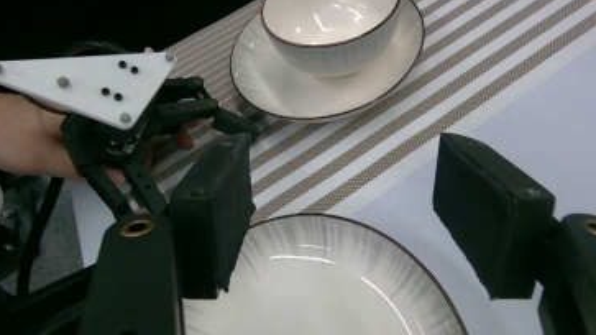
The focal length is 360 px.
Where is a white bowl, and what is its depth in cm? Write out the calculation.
Position in the image: (330, 4)
Edge pixels: (261, 17), (396, 17)
Span in pixels = 396 − 261 = 135 px
Real span ≈ 11.2 cm
Depth = focal length × real span ÷ span in pixels = 360 × 11.2 ÷ 135 = 29.9 cm
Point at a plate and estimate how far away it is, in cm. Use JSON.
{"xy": [329, 279], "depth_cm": 22.6}
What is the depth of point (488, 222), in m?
0.076
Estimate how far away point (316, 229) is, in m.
0.227
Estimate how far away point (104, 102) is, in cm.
20.1
